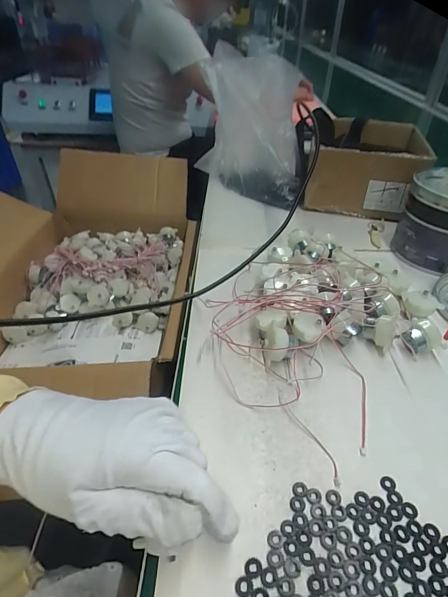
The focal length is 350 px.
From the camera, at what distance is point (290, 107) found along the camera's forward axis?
58.1cm

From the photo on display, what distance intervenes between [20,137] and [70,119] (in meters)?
0.244

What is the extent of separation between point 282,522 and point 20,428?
0.575 ft

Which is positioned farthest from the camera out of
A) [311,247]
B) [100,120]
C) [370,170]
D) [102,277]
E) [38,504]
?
[100,120]

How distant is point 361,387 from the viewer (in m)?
0.315

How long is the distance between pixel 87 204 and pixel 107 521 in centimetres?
72.5

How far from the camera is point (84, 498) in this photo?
195mm

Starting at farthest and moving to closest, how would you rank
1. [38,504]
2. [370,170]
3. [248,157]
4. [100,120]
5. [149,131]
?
[100,120], [149,131], [248,157], [370,170], [38,504]

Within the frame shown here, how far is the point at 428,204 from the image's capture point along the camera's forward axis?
43.8 cm

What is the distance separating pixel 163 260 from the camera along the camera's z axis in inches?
27.56

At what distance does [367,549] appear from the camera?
0.702 feet

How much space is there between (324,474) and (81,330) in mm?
459

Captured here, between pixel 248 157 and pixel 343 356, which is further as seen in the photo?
pixel 248 157

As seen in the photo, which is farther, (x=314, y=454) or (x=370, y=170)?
(x=370, y=170)

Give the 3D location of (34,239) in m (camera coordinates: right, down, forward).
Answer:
(-0.385, -0.121, 0.762)

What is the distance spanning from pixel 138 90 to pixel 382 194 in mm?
854

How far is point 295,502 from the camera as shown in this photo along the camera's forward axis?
0.780 ft

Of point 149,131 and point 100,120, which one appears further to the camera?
point 100,120

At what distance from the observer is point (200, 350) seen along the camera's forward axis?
1.144 ft

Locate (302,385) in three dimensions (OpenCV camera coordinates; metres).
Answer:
(0.071, 0.079, 0.313)

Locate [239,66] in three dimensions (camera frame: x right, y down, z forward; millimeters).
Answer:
(28, -378, 591)

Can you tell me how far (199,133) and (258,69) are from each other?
1145mm

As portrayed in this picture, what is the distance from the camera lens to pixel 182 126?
4.091 ft
